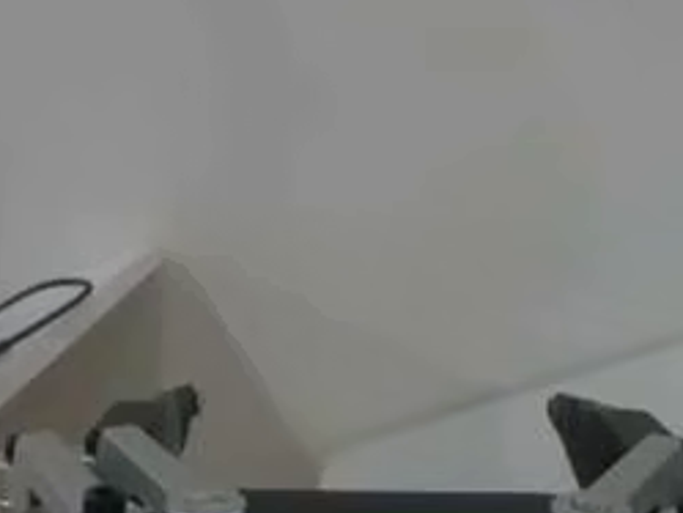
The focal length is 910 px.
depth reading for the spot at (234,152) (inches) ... 26.6
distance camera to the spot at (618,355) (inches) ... 26.0
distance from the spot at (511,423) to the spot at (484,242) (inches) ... 5.1
